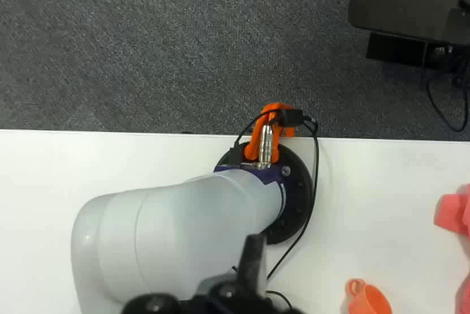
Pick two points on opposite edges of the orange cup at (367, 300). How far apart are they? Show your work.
True size ~ 5.6 cm
Edges: (348, 308), (382, 294)
Size in pixels = sqrt((382 - 348)**2 + (308 - 294)**2) = 37 px
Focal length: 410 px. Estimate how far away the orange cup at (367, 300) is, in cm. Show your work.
Depth = focal length * true size / size in pixels = 410 * 5.6 / 37 = 62.1 cm
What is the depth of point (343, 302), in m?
0.64
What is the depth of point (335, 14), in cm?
131.3
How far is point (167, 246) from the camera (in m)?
0.30
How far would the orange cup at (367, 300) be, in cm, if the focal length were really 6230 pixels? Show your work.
Depth = focal length * true size / size in pixels = 6230 * 5.6 / 37 = 942.9 cm
